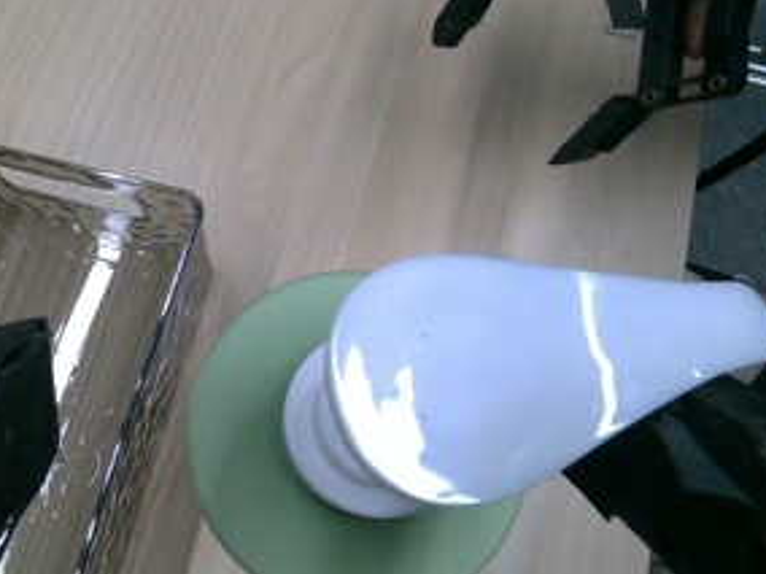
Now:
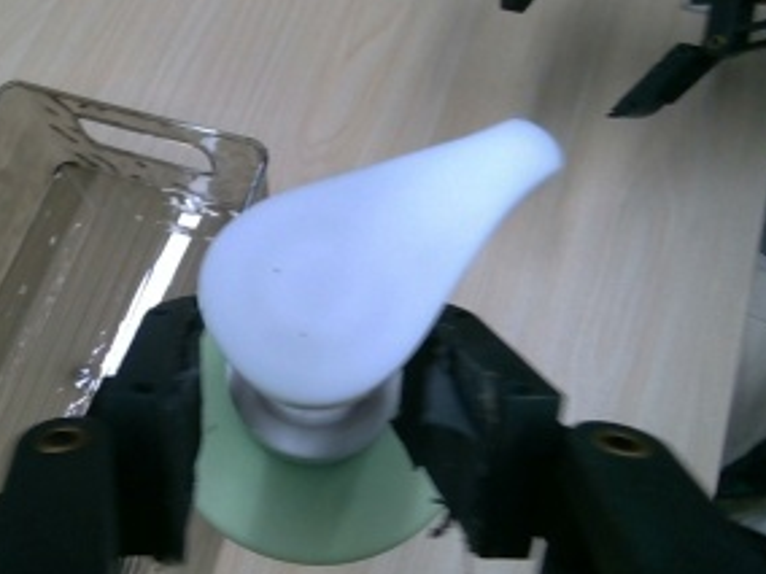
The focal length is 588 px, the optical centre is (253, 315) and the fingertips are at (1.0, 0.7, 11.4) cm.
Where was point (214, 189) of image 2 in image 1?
[147, 233]
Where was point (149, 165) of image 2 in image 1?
[75, 209]
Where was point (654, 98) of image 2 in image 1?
[591, 147]
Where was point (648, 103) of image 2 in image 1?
[586, 152]
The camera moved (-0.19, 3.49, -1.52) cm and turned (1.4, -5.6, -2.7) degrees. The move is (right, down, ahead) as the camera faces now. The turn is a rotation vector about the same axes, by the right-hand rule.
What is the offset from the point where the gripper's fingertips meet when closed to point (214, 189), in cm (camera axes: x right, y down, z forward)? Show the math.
In image 1: (147, 233)
Lens distortion: small
Without the rotation = (147, 233) rotated by (-1.4, 5.6, 2.7) degrees = (209, 245)
Parallax in y = 245 − 189 = 56 px
Pixels from centre = 245 − 315 = -70 px
Depth = (focal length × move down − pixels from centre × move ahead) ÷ parallax = (588 × 3.49 − (-70) × (-1.52)) ÷ 56 = (2052.12 − 106.4) ÷ 56 = 1945.72 ÷ 56 = 34.7 cm
Right of the camera = (x − centre x) × depth ÷ focal length = (214 − 253) × 34.7 ÷ 588 = -2.3 cm
Down from the camera = (y − centre y) × depth ÷ focal length = (189 − 315) × 34.7 ÷ 588 = -7.4 cm
Offset = (right, down, depth) − fingertips = (-2.3, -7.4, 34.7) − (1.0, 0.7, 11.4) = (-3.3, -8.1, 23.3) cm
Is that point where the fingertips would close? no
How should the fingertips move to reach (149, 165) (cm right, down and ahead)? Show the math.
In image 1: (75, 209)
Lens distortion: small
Without the rotation = (75, 209) rotated by (-1.4, 5.6, 2.7) degrees = (141, 219)
Parallax in y = 219 − 165 = 54 px
Pixels from centre = 219 − 315 = -96 px
Depth = (focal length × move down − pixels from centre × move ahead) ÷ parallax = (588 × 3.49 − (-96) × (-1.52)) ÷ 54 = (2052.12 − 145.92) ÷ 54 = 1906.2 ÷ 54 = 35.3 cm
Right of the camera = (x − centre x) × depth ÷ focal length = (149 − 253) × 35.3 ÷ 588 = -6.2 cm
Down from the camera = (y − centre y) × depth ÷ focal length = (165 − 315) × 35.3 ÷ 588 = -9.0 cm
Offset = (right, down, depth) − fingertips = (-6.2, -9.0, 35.3) − (1.0, 0.7, 11.4) = (-7.2, -9.7, 23.9) cm
Is that point where the fingertips would close? no
